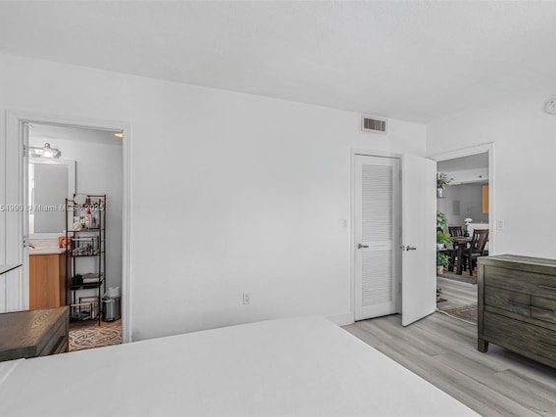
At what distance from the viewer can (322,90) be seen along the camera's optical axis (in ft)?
9.78

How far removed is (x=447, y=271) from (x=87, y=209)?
693cm

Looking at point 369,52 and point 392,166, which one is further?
point 392,166

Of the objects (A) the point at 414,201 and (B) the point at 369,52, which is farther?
(A) the point at 414,201

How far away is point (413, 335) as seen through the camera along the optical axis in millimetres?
3165

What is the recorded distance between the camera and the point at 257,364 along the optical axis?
1367 millimetres

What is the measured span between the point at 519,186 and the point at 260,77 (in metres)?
2.74

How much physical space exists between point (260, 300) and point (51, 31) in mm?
2726

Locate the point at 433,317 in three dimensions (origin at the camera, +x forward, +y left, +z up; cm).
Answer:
(370, -196, -138)

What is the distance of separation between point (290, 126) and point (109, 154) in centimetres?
263

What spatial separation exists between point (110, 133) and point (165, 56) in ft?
6.27

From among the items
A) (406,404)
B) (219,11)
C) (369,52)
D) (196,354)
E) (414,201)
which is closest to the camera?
(406,404)

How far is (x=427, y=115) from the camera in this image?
12.0ft

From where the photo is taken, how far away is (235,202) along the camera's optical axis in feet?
10.00

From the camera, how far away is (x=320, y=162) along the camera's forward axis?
343 centimetres

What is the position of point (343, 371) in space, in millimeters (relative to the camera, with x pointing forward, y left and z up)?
(1289, -284, -706)

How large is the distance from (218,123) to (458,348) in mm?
3186

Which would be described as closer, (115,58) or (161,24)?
(161,24)

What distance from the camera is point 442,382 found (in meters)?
2.25

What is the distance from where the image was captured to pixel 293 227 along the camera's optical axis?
10.8 feet

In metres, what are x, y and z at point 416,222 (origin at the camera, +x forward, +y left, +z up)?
(3.61, -1.71, -0.17)

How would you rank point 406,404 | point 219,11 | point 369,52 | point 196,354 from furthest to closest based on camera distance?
point 369,52, point 219,11, point 196,354, point 406,404

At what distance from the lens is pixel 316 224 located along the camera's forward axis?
340 centimetres
